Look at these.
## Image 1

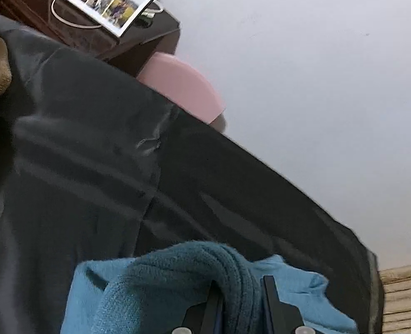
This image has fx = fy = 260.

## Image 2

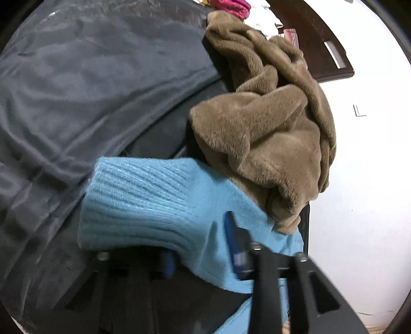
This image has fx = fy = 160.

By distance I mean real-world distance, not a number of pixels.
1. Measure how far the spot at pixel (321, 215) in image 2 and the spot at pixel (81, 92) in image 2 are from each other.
About 121.0 centimetres
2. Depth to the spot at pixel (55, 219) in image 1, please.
About 15.3 centimetres
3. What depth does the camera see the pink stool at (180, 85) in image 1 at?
About 71.0 centimetres
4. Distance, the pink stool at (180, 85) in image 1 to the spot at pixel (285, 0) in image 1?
About 36.5 centimetres
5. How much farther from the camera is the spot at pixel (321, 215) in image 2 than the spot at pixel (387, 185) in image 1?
16.2 centimetres
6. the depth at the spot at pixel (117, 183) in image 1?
About 19.6 centimetres
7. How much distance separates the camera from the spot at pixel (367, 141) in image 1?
About 61.2 centimetres
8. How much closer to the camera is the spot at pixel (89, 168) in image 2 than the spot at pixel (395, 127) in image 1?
45.4 centimetres
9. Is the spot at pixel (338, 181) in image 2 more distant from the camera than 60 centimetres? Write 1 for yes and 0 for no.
1
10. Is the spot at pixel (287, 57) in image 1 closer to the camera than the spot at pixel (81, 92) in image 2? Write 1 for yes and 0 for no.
0
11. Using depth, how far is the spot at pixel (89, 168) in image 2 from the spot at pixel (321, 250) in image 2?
About 123.8 centimetres
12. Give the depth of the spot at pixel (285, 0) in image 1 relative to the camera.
About 48.5 centimetres
